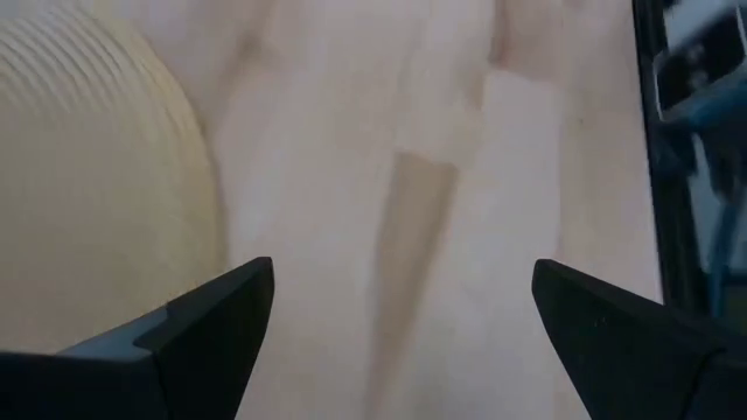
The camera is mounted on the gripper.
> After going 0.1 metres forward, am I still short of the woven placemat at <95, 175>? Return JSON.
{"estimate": false}
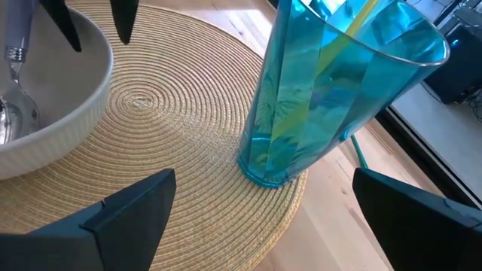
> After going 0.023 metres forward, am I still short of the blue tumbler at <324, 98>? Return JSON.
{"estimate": true}
